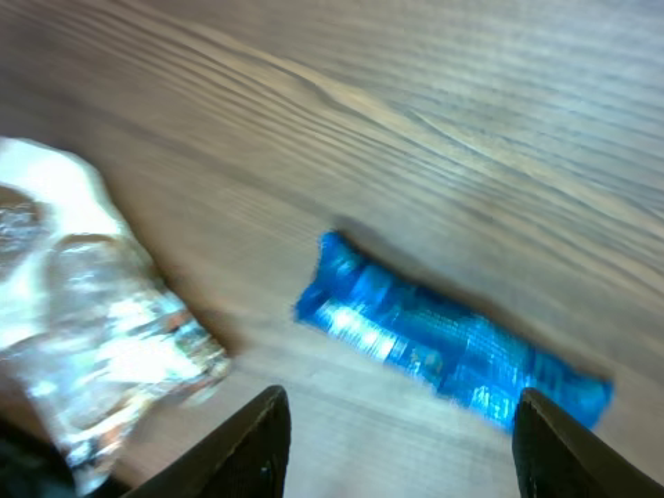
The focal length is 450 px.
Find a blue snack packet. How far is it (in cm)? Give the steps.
Pixel: (408, 327)
Edges: (431, 383), (471, 310)
Size in the image = √((471 − 431)² + (383 − 310)²) = 83 px
True size ≈ 4.9 cm
Depth = focal length × true size ÷ size in the image = 450 × 4.9 ÷ 83 = 26.6 cm
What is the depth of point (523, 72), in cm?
23.9
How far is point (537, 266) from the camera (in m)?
0.262
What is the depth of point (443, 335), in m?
0.263
